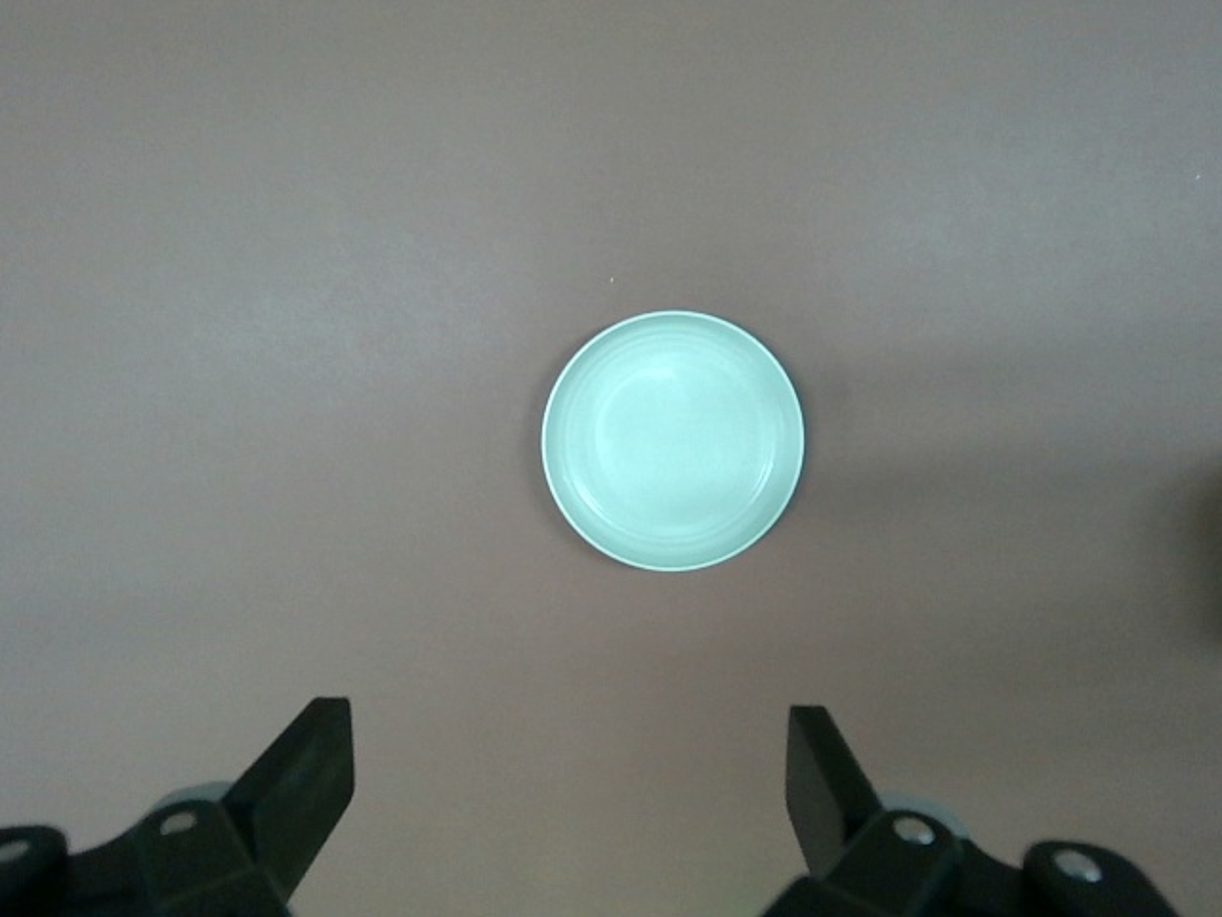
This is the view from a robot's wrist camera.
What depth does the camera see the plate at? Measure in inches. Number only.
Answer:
21.4
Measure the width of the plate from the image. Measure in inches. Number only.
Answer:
7.3
